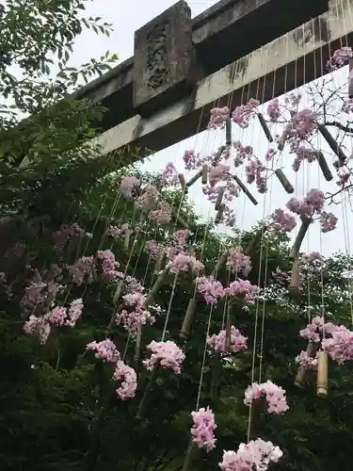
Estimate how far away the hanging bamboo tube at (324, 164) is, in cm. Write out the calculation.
Edges: (317, 151), (330, 180)
Real span ≈ 15.3 cm
Apparent span = √((330 - 317)² + (180 - 151)²) = 32 px
Focal length ≈ 580 px
Distance from the camera = focal length × real span / apparent span = 580 × 15.3 / 32 = 277.3 cm
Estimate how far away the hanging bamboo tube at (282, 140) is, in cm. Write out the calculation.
Edges: (285, 130), (278, 150)
Real span ≈ 10.7 cm
Apparent span = √((285 - 278)² + (150 - 130)²) = 21 px
Distance from the camera = focal length × real span / apparent span = 580 × 10.7 / 21 = 295.5 cm
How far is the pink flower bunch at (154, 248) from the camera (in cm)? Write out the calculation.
Edges: (153, 239), (153, 259)
Real span ≈ 12.6 cm
Apparent span = 259 - 239 = 20 px
Distance from the camera = focal length × real span / apparent span = 580 × 12.6 / 20 = 365.4 cm
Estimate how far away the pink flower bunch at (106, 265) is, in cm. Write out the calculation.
Edges: (104, 250), (114, 279)
Real span ≈ 17.7 cm
Apparent span = √((114 - 104)² + (279 - 250)²) = 31 px
Distance from the camera = focal length × real span / apparent span = 580 × 17.7 / 31 = 331.2 cm
